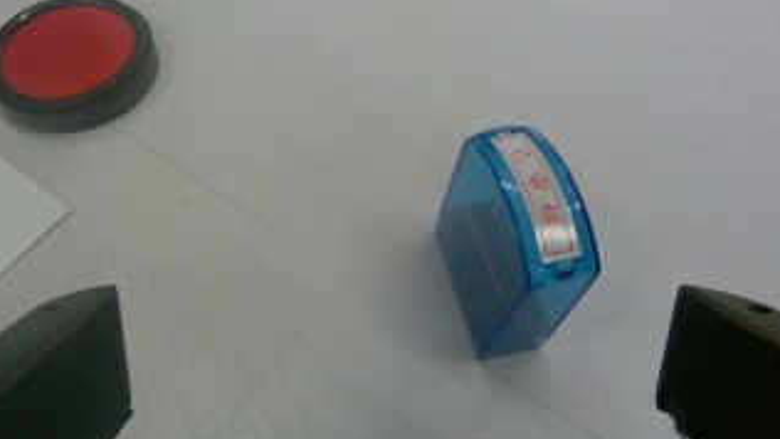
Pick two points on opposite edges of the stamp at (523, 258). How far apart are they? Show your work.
Actual size ≈ 6.1 cm
Endpoints: (480, 135), (550, 335)
Size in the image = √((550 − 480)² + (335 − 135)²) = 212 px
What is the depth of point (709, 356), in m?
0.080
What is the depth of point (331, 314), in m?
0.179
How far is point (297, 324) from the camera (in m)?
0.178
